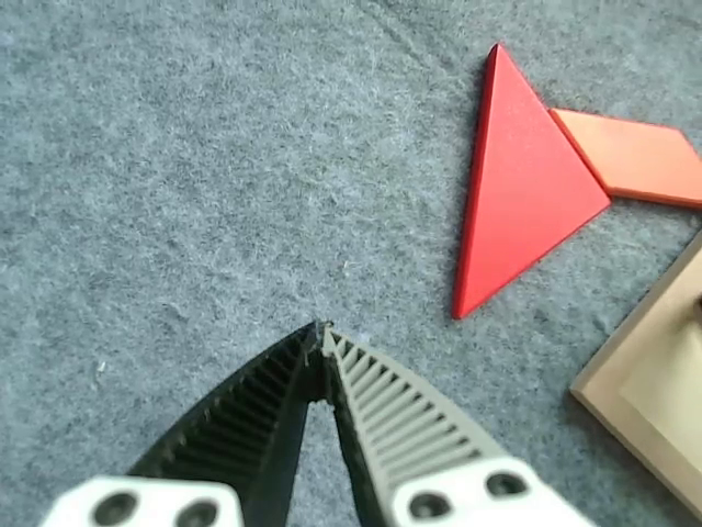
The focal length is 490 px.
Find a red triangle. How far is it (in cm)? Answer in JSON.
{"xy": [534, 192], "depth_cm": 16.6}
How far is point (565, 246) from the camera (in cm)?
17.5
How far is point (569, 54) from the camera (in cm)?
18.1
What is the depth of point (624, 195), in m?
0.17
